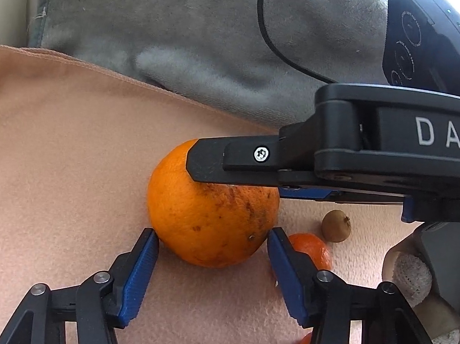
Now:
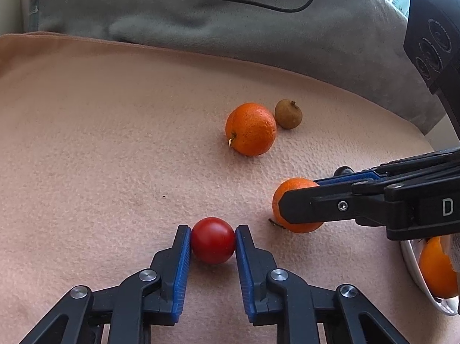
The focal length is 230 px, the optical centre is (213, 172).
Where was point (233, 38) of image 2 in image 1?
[295, 113]
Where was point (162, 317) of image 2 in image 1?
on the gripper
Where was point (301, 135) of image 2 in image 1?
[341, 249]
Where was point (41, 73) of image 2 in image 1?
[37, 113]
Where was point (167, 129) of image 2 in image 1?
hidden
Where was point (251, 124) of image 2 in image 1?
hidden
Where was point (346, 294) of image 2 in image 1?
on the gripper
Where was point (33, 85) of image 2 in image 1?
[26, 132]
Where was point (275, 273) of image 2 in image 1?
on the gripper
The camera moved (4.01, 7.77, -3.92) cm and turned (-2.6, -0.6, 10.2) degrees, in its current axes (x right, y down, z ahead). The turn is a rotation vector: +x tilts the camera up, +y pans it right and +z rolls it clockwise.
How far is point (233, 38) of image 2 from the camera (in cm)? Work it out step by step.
Same point in image 1: (295, 113)
Lens distortion: too large to triangulate
Depth ~ 22.3 cm
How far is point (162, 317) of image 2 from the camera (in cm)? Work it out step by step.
Same point in image 1: it moves with the camera, so can't triangulate
Depth ~ 6.6 cm
